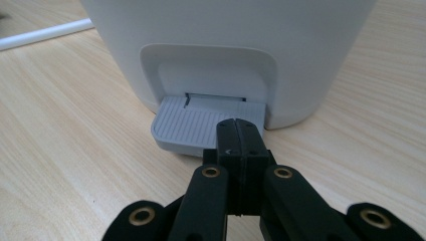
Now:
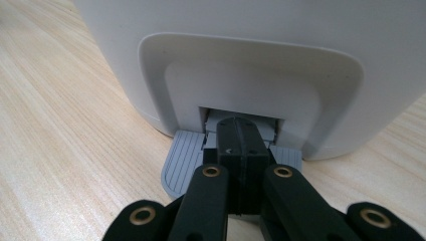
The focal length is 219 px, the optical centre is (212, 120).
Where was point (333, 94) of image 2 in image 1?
[268, 77]
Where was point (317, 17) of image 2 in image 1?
[240, 31]
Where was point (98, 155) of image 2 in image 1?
[113, 135]
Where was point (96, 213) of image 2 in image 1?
[115, 174]
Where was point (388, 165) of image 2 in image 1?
[330, 130]
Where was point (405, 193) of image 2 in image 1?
[339, 148]
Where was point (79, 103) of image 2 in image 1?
[95, 99]
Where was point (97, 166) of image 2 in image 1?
[113, 142]
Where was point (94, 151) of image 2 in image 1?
[110, 132]
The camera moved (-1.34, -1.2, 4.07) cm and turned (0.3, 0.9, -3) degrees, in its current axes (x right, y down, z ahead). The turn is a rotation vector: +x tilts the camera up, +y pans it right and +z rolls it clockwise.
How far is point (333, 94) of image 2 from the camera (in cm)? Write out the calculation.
Same point in image 1: (268, 77)
Lens distortion: small
Corrected for the turn = (268, 77) rotated by (-0.3, -0.9, 3) degrees = (266, 81)
Disparity in x = 266 - 333 = -67 px
Pixels from centre = 266 - 212 = 54 px
Depth = (focal length * move right - pixels from centre * move ahead) / disparity = (219 * (-1.34) - 54 * 4.07) / (-67) = (-293.46 - 219.78) / (-67) = -513.24 / (-67) = 7.7 cm
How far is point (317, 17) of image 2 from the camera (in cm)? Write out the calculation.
Same point in image 1: (240, 31)
Lens distortion: small
Corrected for the turn = (240, 31) rotated by (-0.3, -0.9, 3) degrees = (241, 34)
Disparity in x = 241 - 317 = -76 px
Pixels from centre = 241 - 212 = 29 px
Depth = (focal length * move right - pixels from centre * move ahead) / disparity = (219 * (-1.34) - 29 * 4.07) / (-76) = (-293.46 - 118.03) / (-76) = -411.49 / (-76) = 5.4 cm
